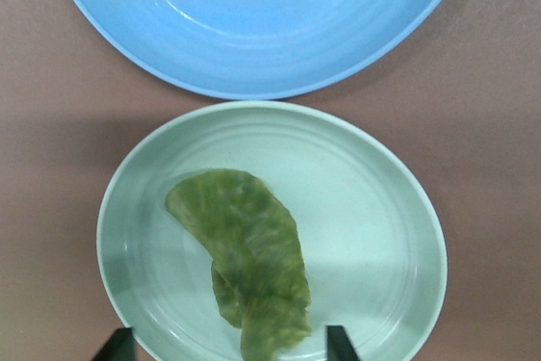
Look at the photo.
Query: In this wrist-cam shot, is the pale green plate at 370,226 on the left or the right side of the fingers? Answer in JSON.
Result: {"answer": "right"}
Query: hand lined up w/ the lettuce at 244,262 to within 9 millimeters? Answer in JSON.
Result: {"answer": false}
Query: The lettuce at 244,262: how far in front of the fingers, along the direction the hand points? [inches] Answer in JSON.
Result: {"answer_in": 2}
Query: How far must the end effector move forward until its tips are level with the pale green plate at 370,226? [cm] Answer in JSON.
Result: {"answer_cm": 5}
